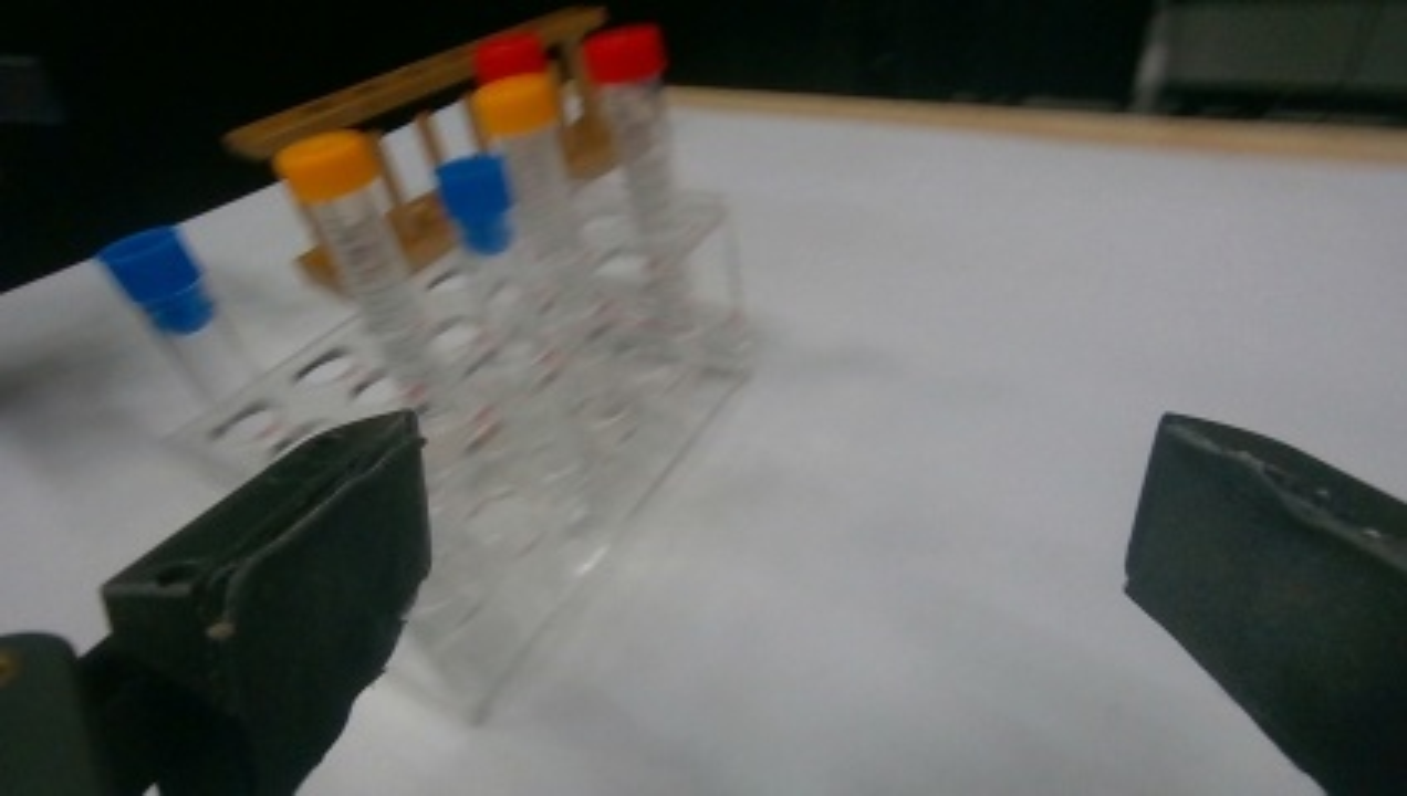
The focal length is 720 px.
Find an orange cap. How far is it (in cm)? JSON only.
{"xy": [330, 167], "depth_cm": 17.5}
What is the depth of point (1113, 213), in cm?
33.6
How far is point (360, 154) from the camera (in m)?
0.180
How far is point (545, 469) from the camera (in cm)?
19.2
